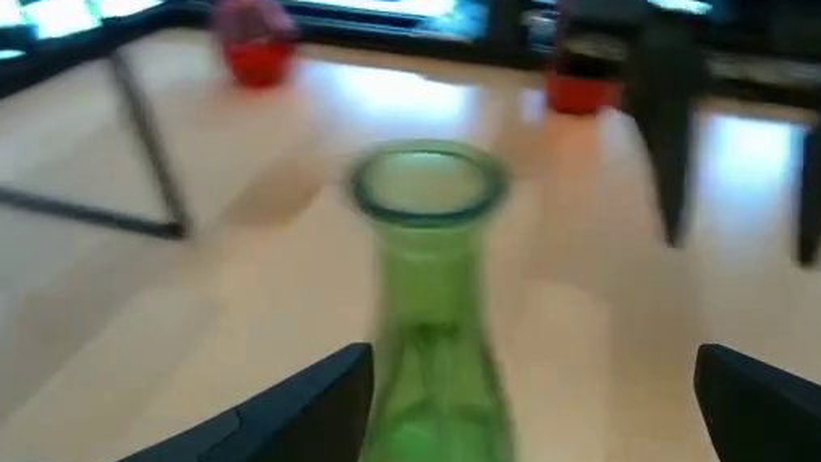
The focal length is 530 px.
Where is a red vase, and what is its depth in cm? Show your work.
Pixel: (255, 29)
Endpoints: (214, 31), (295, 31)
Span in the image = 295 - 214 = 81 px
Physical span ≈ 6.4 cm
Depth = focal length · physical span / span in the image = 530 · 6.4 / 81 = 41.9 cm
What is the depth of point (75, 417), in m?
0.205
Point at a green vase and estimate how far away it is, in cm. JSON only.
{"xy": [438, 459], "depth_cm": 18.2}
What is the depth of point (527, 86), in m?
0.480
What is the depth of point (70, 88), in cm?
42.5
